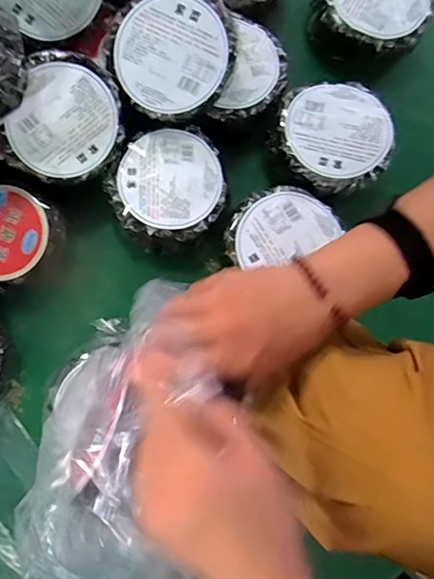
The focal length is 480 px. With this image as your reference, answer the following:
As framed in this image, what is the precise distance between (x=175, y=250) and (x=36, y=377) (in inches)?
11.50

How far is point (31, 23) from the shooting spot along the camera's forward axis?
0.595m

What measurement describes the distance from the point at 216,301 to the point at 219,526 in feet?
0.473

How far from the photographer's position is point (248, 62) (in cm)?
71.4

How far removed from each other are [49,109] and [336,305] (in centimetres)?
45.8

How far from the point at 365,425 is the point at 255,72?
58.2cm

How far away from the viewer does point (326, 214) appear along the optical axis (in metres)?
0.724

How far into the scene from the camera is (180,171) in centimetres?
69.0

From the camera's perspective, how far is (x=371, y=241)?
36.4 cm

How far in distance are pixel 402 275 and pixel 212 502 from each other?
20.5 cm

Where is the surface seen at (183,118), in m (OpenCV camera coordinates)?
(-0.051, -0.253, 0.675)

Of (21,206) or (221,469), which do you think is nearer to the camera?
(221,469)

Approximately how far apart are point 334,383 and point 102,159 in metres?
0.469

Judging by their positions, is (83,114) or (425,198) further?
(83,114)

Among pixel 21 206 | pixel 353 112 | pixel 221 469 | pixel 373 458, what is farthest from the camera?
pixel 353 112

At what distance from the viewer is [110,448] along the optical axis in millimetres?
317

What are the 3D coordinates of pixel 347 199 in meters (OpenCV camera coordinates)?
(0.200, -0.148, 0.784)

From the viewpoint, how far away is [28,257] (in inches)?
25.72

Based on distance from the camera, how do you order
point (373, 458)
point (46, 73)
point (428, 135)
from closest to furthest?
point (373, 458), point (46, 73), point (428, 135)

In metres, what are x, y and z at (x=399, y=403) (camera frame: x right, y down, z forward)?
(0.106, 0.065, 0.318)

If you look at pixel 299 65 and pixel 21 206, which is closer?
pixel 21 206

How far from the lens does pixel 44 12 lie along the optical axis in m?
0.596

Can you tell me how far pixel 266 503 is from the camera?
261mm
